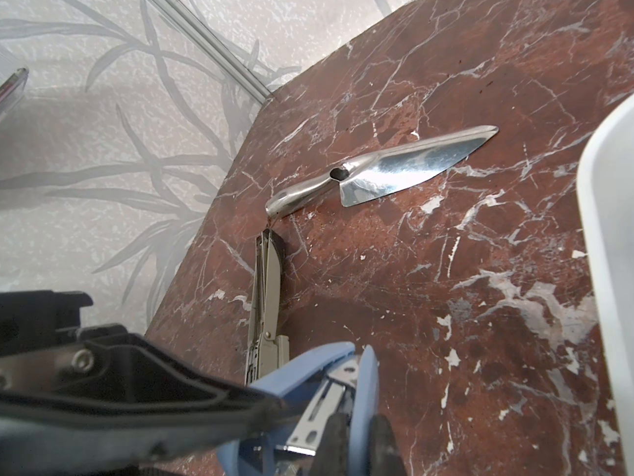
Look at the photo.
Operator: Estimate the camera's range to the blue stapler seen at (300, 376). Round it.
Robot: 4 inches
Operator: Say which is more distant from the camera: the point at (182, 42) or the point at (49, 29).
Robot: the point at (182, 42)
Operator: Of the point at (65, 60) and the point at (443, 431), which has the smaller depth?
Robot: the point at (443, 431)
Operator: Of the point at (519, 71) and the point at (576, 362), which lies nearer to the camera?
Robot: the point at (576, 362)
